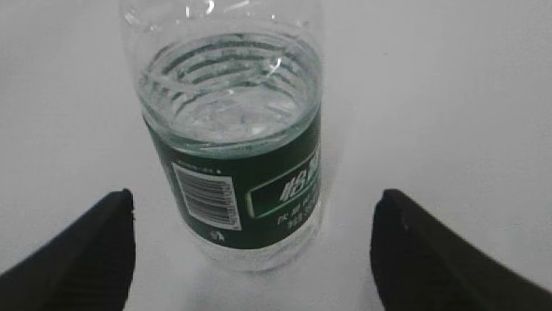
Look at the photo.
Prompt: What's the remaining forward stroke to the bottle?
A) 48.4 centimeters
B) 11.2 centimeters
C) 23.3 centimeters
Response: C

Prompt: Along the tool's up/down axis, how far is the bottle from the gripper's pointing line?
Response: up by 0.2 centimeters

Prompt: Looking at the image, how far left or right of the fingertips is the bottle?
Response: left by 1.7 centimeters

